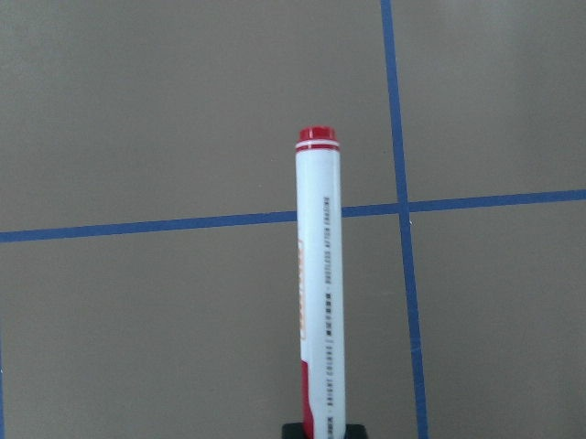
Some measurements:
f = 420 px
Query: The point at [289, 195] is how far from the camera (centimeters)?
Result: 42.1 centimeters.
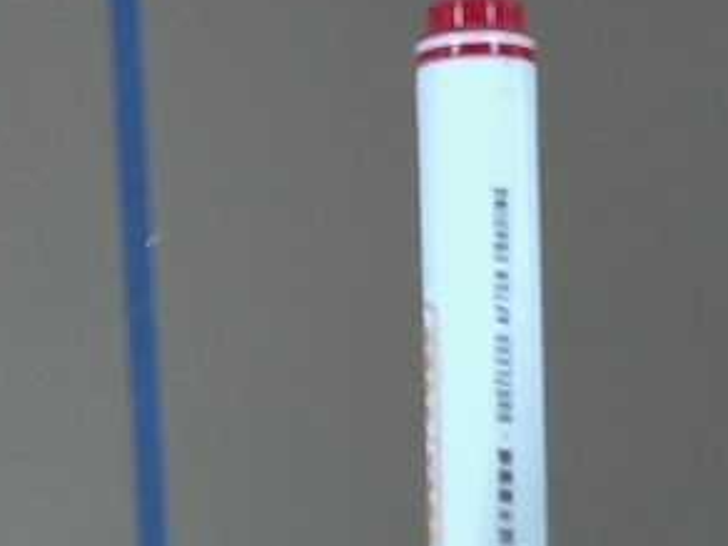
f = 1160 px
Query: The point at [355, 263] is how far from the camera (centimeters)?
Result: 37.9 centimeters.
